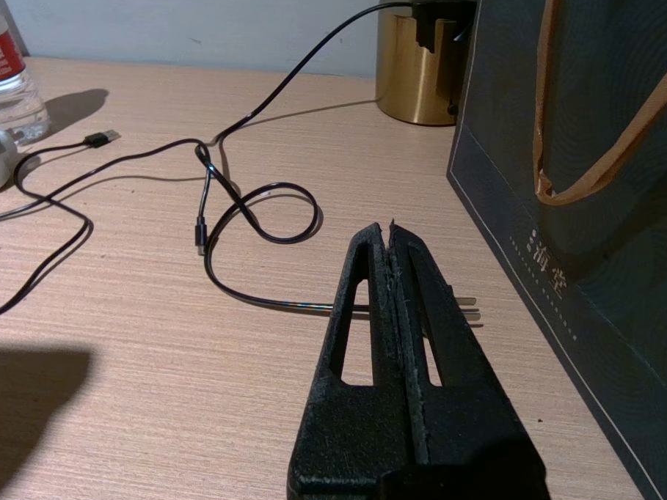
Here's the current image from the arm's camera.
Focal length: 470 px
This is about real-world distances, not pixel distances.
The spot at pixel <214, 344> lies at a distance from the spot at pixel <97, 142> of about 28.7 cm.
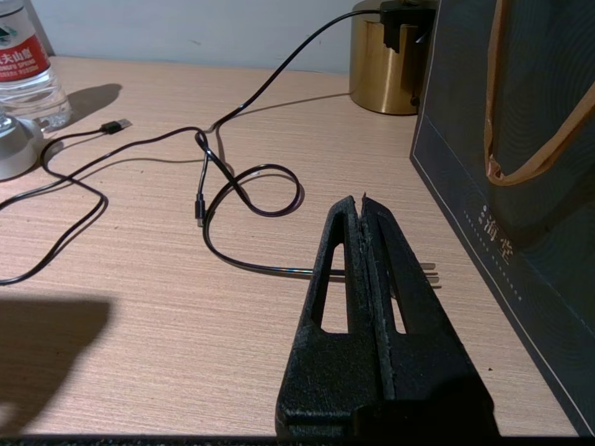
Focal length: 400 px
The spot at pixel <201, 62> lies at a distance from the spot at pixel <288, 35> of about 14.7 cm.
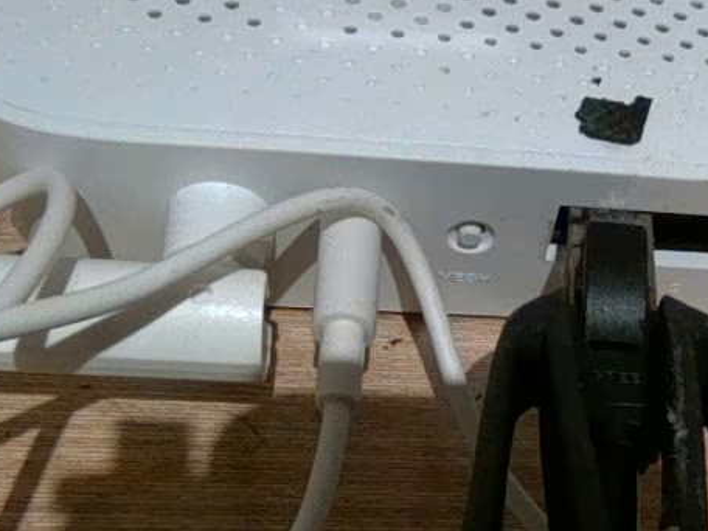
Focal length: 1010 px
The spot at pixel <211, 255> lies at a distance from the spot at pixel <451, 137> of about 3.5 cm.
